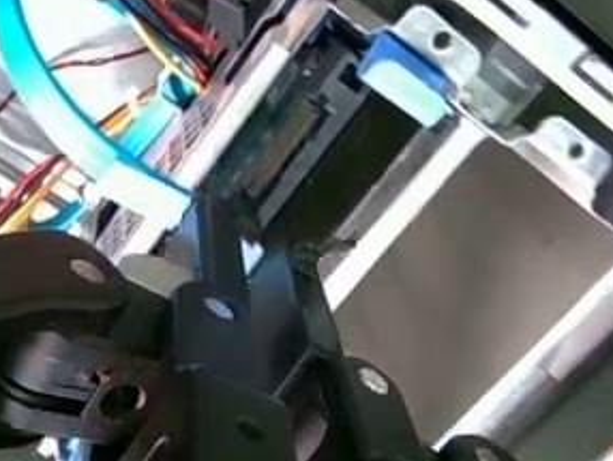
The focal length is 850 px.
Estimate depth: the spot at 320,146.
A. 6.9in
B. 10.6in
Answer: A
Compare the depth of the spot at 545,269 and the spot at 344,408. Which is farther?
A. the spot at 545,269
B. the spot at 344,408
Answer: A
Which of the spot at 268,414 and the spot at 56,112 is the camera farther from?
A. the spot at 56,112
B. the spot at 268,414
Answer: A
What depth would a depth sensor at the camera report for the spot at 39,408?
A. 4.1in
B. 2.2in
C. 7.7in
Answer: A
